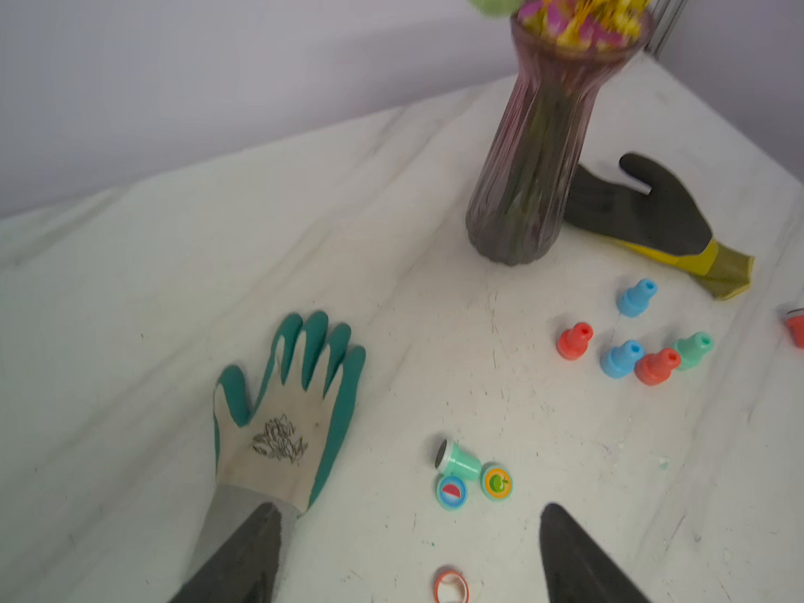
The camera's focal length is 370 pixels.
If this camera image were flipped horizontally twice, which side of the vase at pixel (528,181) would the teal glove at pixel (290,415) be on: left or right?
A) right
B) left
B
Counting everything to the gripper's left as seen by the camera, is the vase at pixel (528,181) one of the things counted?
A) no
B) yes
A
